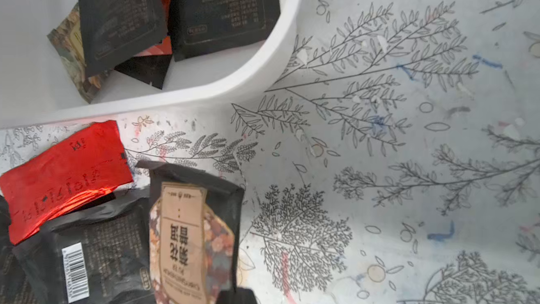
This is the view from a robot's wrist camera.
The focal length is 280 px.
Work out how long the red tea bag located at [79, 171] is. -> about 0.098 m
I'm curious how wide the red tea bag located at [79, 171] is. -> about 0.048 m
Estimate the camera's range to the red tea bag located at [79, 171]. -> about 0.203 m
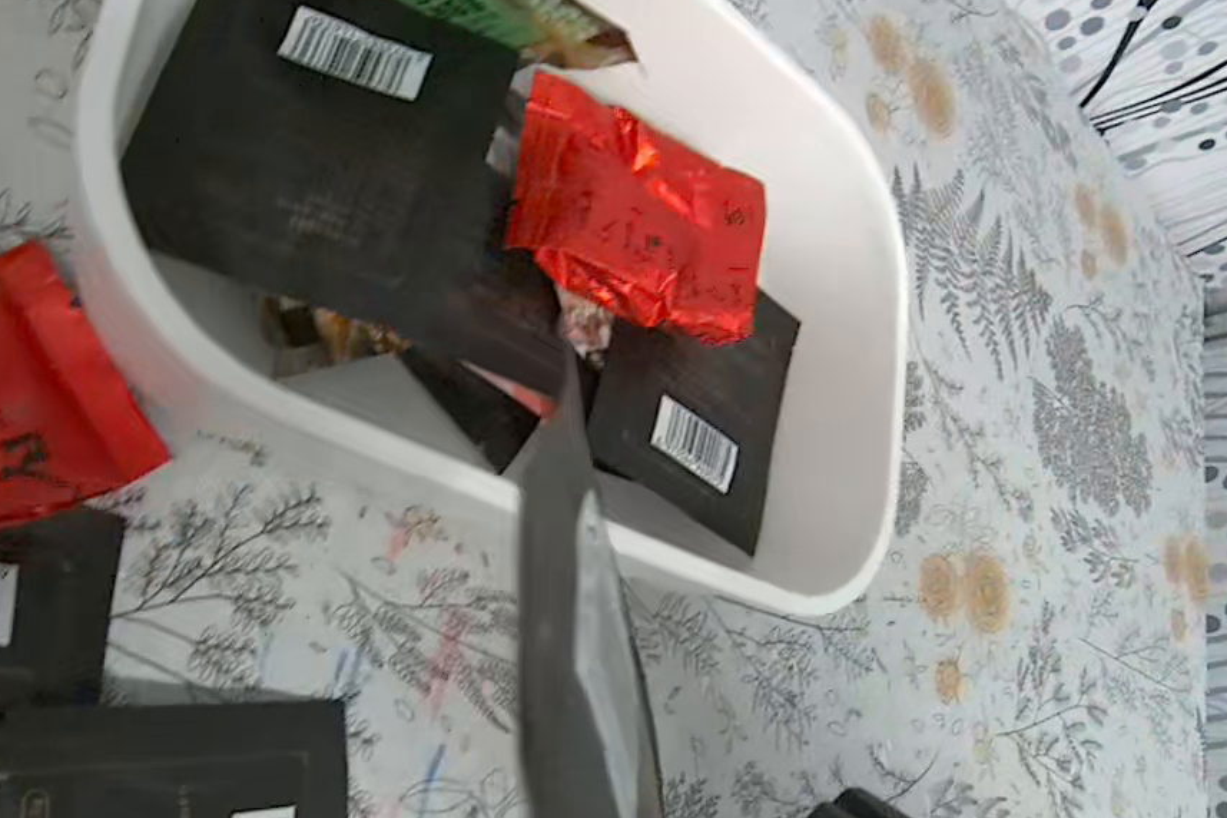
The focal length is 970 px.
Work out how long the red-labelled sachet located at [642, 222] is. -> about 0.080 m
Estimate the camera's range to the red-labelled sachet located at [642, 222]. -> about 0.279 m
